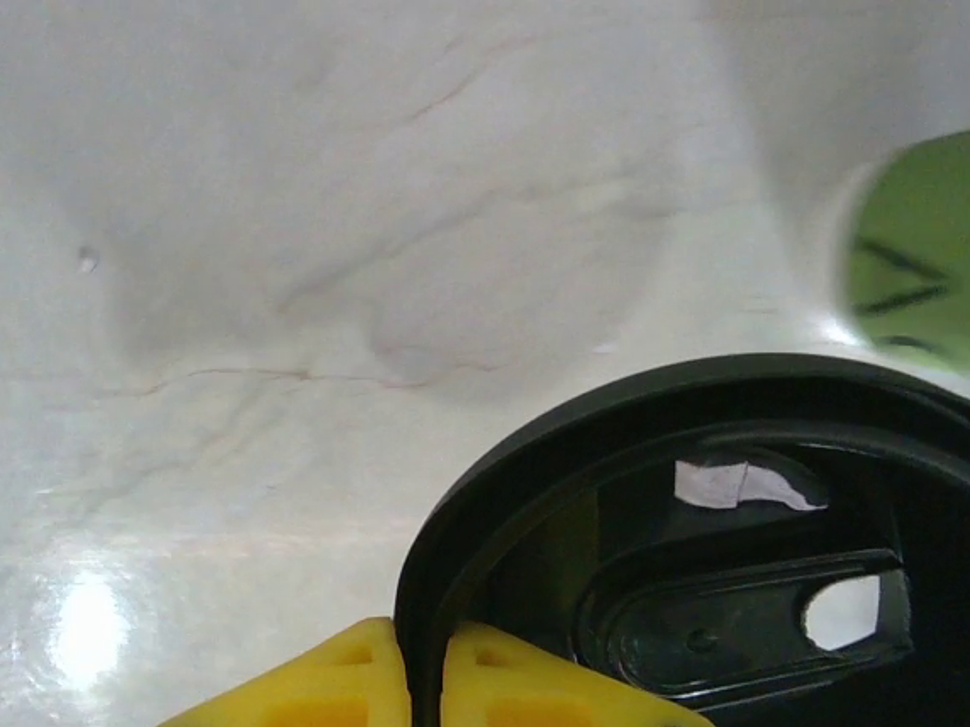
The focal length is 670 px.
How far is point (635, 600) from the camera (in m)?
0.102
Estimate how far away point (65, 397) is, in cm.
15.0
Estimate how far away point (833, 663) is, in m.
0.099
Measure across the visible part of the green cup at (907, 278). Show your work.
Real size ~ 6.0 cm
Edge pixels: (907, 148), (907, 355)
Apparent size = 355 - 148 = 207 px
